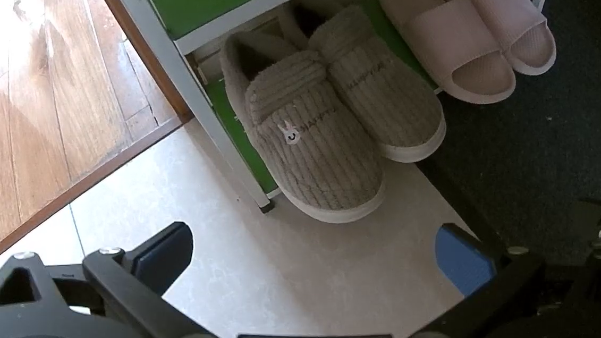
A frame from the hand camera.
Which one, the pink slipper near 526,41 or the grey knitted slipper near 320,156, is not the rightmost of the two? the grey knitted slipper
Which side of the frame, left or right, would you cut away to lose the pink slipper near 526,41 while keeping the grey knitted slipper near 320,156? right
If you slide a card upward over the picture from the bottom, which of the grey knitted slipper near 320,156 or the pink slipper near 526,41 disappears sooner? the grey knitted slipper
